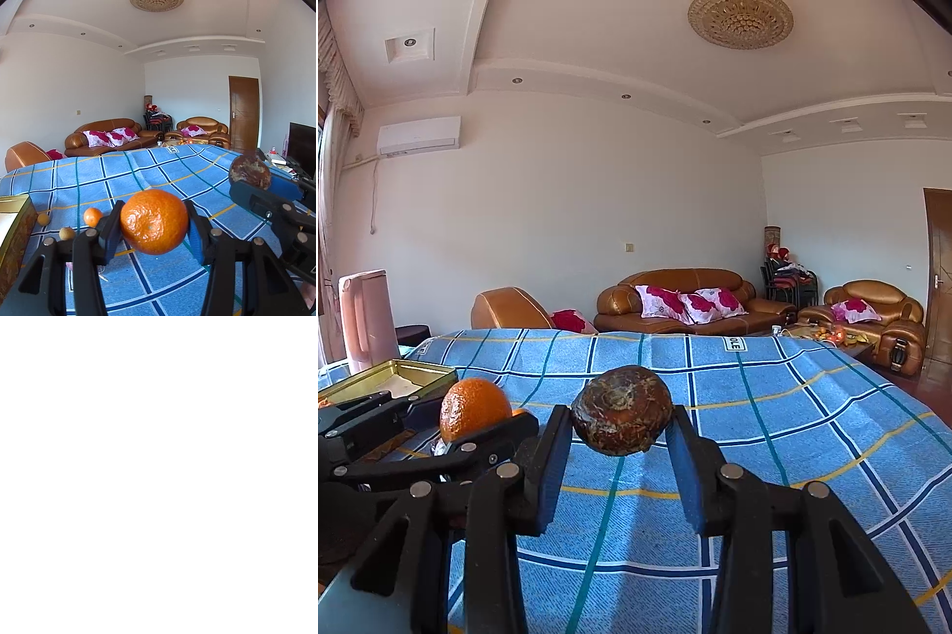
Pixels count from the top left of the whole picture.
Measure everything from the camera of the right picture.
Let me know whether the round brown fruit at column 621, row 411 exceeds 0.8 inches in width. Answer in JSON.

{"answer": true}

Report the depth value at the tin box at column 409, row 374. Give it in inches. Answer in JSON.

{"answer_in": 17.8}

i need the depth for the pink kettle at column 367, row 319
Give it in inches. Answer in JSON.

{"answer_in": 17.9}

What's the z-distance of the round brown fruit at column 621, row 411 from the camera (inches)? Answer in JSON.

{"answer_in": 4.2}

